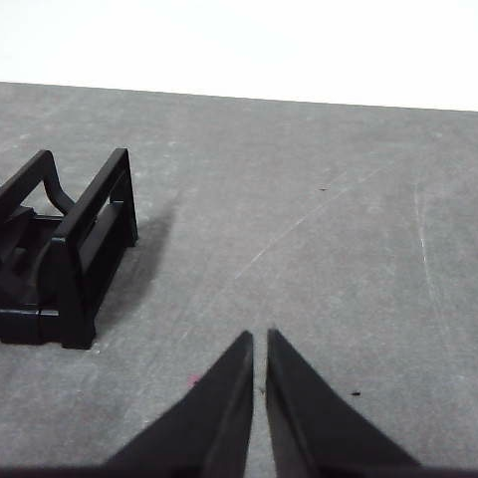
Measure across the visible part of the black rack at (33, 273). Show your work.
Real span: about 12.5 cm
Edges: (32, 343), (35, 155)
Span in the image = sqrt((35 - 32)^2 + (343 - 155)^2) = 188 px
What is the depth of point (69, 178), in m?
0.446
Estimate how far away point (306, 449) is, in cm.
7.0
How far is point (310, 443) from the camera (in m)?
0.071
